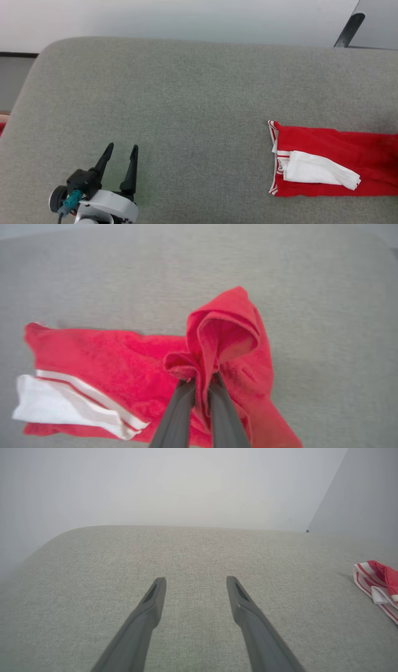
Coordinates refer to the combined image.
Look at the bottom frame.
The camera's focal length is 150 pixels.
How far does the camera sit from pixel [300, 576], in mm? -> 250 mm
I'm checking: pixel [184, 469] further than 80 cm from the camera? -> no
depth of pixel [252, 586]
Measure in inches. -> 8.9 in
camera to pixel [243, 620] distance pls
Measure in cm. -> 7.5 cm
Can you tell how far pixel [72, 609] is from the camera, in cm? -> 18.7 cm
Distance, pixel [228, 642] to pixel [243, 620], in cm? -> 11.0 cm
